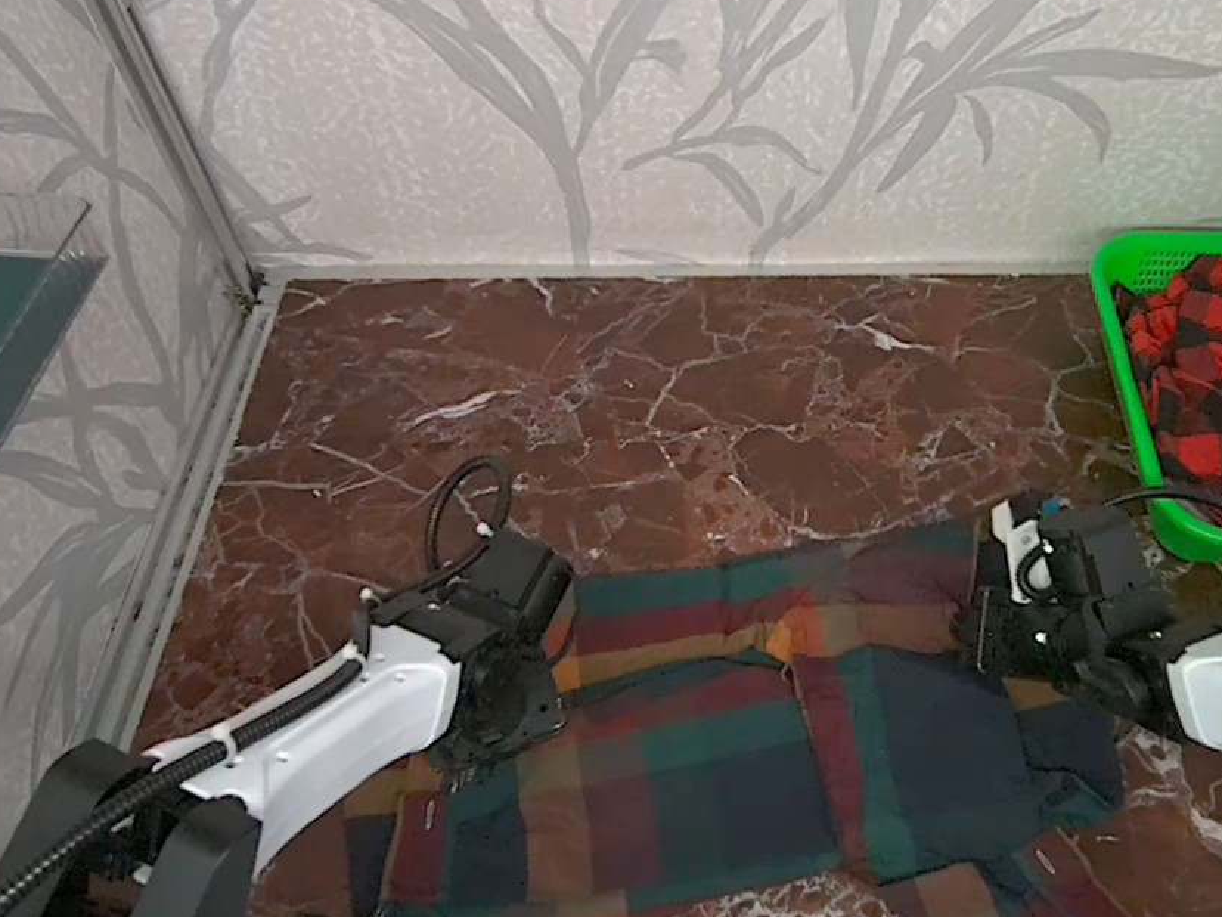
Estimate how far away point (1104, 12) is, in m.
1.047
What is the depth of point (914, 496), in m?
1.063
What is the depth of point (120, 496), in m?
1.051
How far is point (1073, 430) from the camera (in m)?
1.110
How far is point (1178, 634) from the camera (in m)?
0.683
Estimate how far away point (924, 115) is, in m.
1.138
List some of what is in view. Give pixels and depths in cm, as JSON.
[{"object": "multicolour plaid shirt", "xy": [737, 715], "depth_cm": 88.0}]
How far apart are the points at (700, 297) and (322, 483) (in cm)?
44.8
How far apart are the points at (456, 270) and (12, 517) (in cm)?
53.0
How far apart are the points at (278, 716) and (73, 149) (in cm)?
68.9
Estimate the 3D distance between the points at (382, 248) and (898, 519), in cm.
67.6
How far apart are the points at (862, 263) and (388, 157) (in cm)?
54.8
